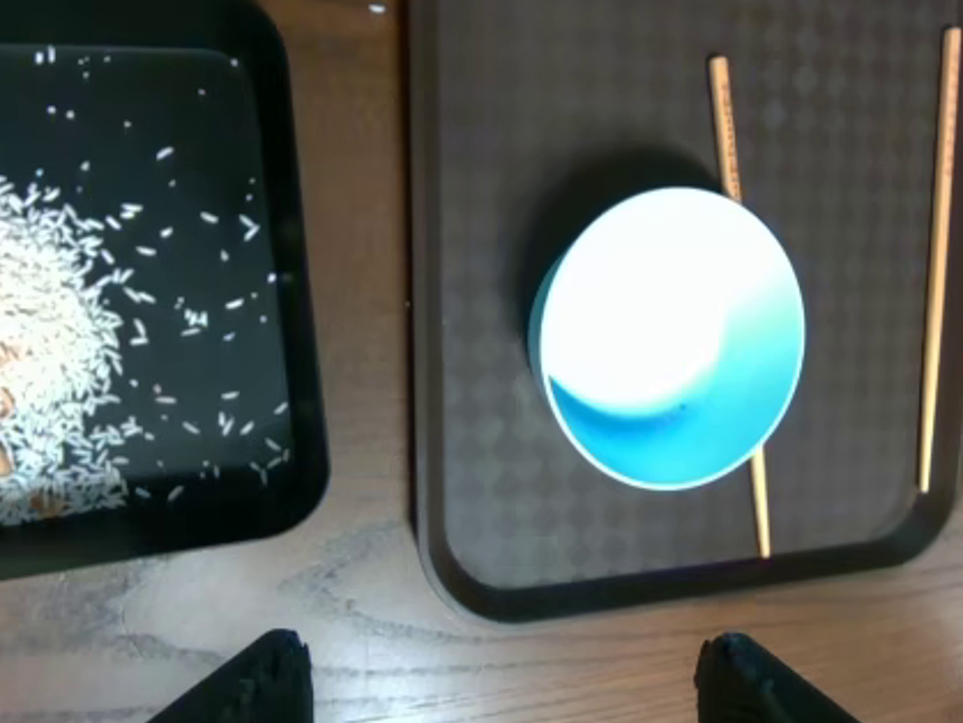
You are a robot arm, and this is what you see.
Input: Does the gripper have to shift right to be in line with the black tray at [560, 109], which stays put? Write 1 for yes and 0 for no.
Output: 1
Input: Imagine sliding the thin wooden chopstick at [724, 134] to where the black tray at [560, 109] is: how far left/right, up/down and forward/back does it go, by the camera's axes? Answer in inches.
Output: 3.1 inches left / 0.0 inches up / 1.0 inches back.
